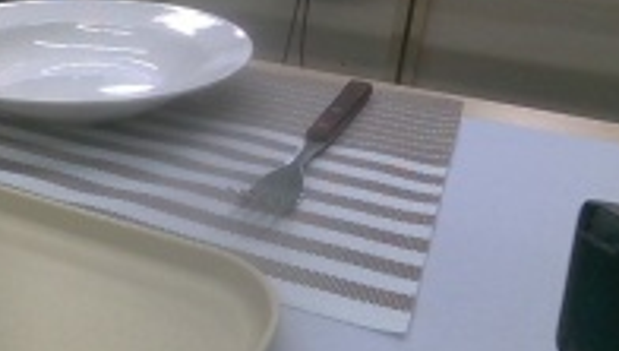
The distance between the lens and the spot at [159, 336] is 21.8 cm.
Of the spot at [216, 102] and the spot at [247, 257], the one sitting further away is the spot at [216, 102].
The spot at [292, 162] has a depth from the camera of 35.0 cm.
Looking at the spot at [168, 248] and the spot at [42, 1], the camera sits closer to the spot at [168, 248].
The distance separating the spot at [292, 162] and the spot at [216, 102] is roughly 9.4 cm.
The estimated distance from the spot at [42, 1] to the spot at [494, 333] is 38.2 cm.
